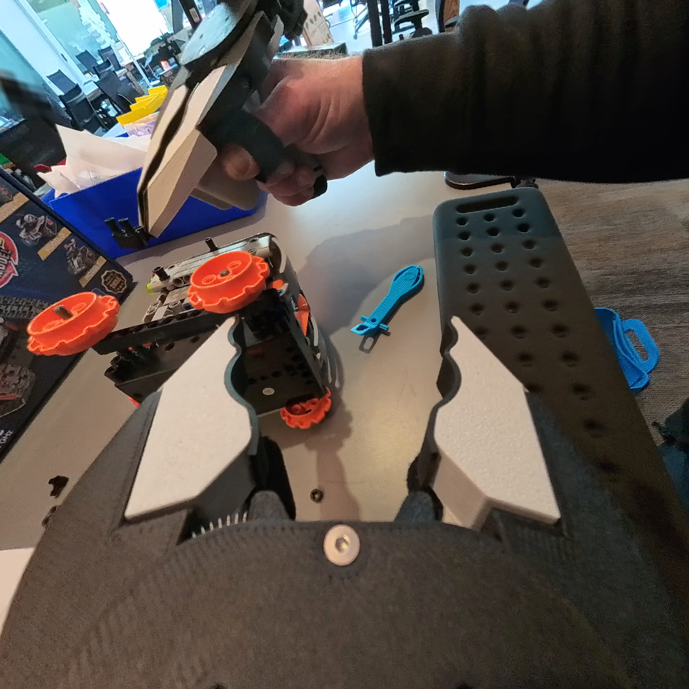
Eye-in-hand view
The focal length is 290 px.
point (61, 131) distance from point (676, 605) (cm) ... 60.0
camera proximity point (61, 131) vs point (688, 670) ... point (688, 670)
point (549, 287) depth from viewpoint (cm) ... 20.8
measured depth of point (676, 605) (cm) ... 11.5
